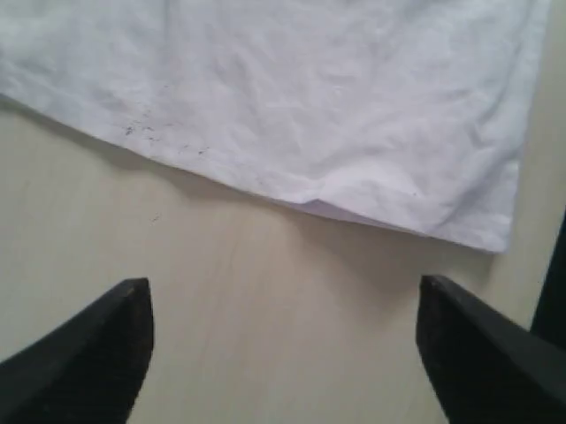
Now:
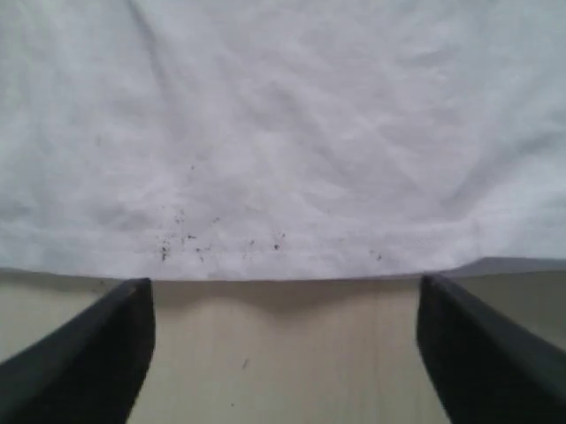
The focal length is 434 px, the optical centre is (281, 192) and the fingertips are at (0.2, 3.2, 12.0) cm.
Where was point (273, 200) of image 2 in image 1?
[209, 126]
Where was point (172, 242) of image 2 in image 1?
[136, 126]
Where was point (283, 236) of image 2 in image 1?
[207, 148]
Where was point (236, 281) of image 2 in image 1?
[168, 165]
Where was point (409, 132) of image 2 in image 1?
[307, 117]
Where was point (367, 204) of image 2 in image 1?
[266, 150]
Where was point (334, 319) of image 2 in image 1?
[222, 212]
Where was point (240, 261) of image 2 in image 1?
[175, 154]
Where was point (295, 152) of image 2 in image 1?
[234, 102]
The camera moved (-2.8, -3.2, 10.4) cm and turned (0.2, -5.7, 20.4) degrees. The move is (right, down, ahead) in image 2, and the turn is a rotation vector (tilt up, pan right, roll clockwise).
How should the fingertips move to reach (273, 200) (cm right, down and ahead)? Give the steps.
In image 1: (209, 126)
Lens distortion: small
With the camera's turn undone = (209, 126) rotated by (-0.2, 5.7, -20.4) degrees = (234, 150)
Parallax in y = 150 - 200 = -50 px
Pixels from centre = 150 - 192 = -42 px
Depth = (focal length * move down - pixels from centre * move ahead) / parallax = (434 * (-3.2) - (-42) * 10.4) / (-50) = (-1388.8 - (-436.8)) / (-50) = -952 / (-50) = 19.0 cm
Right of the camera = (x - centre x) * depth / focal length = (273 - 281) * 19.0 / 434 = -0.4 cm
Down from the camera = (y - centre y) * depth / focal length = (200 - 192) * 19.0 / 434 = 0.4 cm
Offset = (right, down, depth) - fingertips = (-0.4, 0.4, 19.0) - (0.2, 3.2, 12.0) = (-0.6, -2.8, 7.0) cm
Would closing now pinch that exact spot? no
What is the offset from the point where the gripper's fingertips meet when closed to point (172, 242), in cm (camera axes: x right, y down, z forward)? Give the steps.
In image 1: (136, 126)
Lens distortion: small
With the camera's turn undone = (136, 126) rotated by (-0.2, 5.7, -20.4) degrees = (169, 175)
Parallax in y = 175 - 242 = -67 px
Pixels from centre = 175 - 192 = -17 px
Depth = (focal length * move down - pixels from centre * move ahead) / parallax = (434 * (-3.2) - (-17) * 10.4) / (-67) = (-1388.8 - (-176.8)) / (-67) = -1212 / (-67) = 18.1 cm
Right of the camera = (x - centre x) * depth / focal length = (172 - 281) * 18.1 / 434 = -4.5 cm
Down from the camera = (y - centre y) * depth / focal length = (242 - 192) * 18.1 / 434 = 2.1 cm
Offset = (right, down, depth) - fingertips = (-4.5, 2.1, 18.1) - (0.2, 3.2, 12.0) = (-4.7, -1.1, 6.1) cm
Would closing now pinch that exact spot? no
